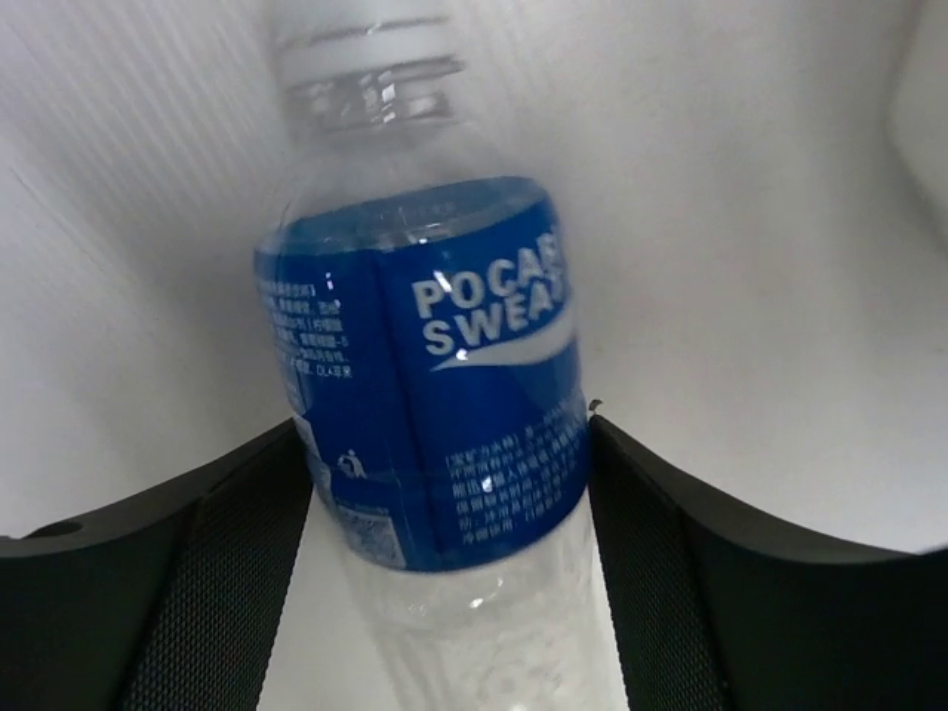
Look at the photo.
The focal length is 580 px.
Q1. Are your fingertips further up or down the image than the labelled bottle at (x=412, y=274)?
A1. down

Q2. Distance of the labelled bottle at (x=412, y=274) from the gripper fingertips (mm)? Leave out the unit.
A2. 63

